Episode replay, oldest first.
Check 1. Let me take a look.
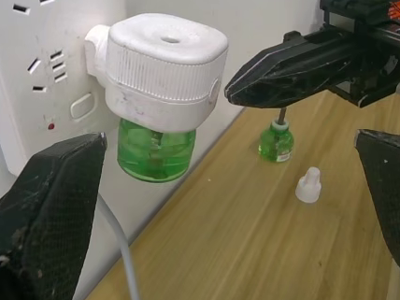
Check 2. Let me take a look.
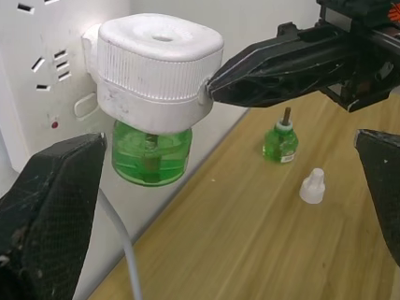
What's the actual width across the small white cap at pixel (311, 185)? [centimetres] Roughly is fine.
3 cm.

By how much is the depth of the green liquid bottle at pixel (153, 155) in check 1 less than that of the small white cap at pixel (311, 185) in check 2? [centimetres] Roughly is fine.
24 cm.

